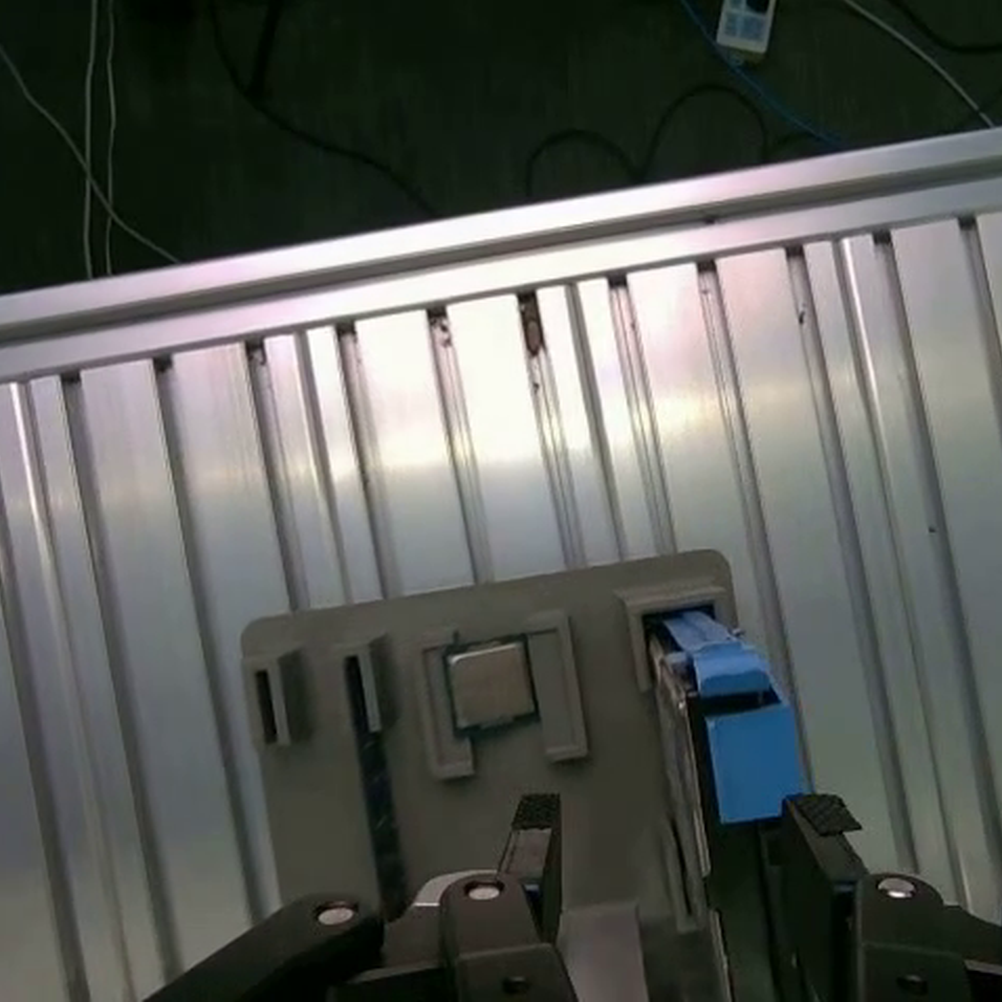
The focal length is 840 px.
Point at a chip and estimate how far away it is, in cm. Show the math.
Pixel: (485, 684)
Edge pixels: (484, 643), (497, 726)
Apparent size = √((497 - 484)² + (726 - 643)²) = 84 px
Real size ≈ 3.4 cm
Depth = focal length · real size / apparent size = 840 · 3.4 / 84 = 34.0 cm
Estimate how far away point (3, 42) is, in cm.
118.4
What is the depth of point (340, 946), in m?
0.101
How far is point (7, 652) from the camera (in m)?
0.351
